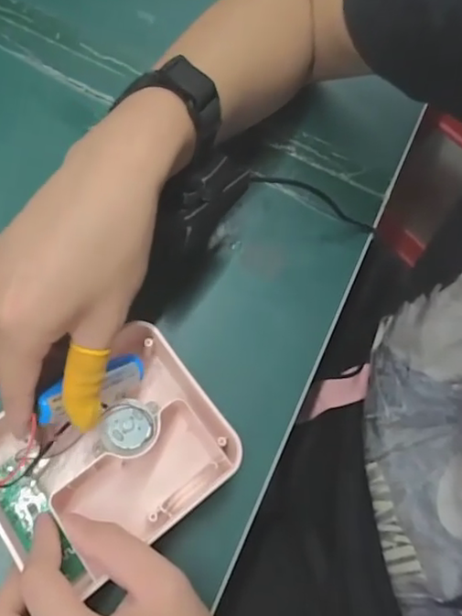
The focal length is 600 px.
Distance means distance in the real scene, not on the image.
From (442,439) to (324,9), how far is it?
28.9 centimetres

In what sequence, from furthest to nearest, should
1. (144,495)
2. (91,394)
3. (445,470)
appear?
(445,470), (144,495), (91,394)

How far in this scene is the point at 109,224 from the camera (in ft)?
0.899

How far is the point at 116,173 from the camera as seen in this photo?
284mm

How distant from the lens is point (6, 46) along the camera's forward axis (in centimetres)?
44.3

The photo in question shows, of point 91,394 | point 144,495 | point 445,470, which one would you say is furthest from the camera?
point 445,470

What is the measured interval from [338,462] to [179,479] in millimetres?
192

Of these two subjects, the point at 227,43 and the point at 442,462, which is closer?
the point at 227,43

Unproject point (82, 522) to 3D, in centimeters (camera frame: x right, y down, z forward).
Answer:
(-7.7, 10.6, 31.4)

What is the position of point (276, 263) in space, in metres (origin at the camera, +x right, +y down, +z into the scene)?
(0.030, -0.034, 0.430)

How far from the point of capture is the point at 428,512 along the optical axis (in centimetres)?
44.3

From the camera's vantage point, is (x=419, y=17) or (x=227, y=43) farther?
(x=227, y=43)

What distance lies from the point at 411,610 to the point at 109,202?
338 millimetres

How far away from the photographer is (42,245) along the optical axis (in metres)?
0.262

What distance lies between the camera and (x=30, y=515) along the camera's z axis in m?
0.333

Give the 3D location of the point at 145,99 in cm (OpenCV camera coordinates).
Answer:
(-4.5, -11.1, 30.0)

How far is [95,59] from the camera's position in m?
0.455

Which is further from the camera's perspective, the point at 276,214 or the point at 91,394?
the point at 276,214

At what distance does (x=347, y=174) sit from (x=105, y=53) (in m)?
0.216

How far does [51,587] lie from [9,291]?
0.140m

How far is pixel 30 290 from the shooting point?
25.8cm

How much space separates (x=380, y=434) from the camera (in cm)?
46.3

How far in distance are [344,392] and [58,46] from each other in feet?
1.210
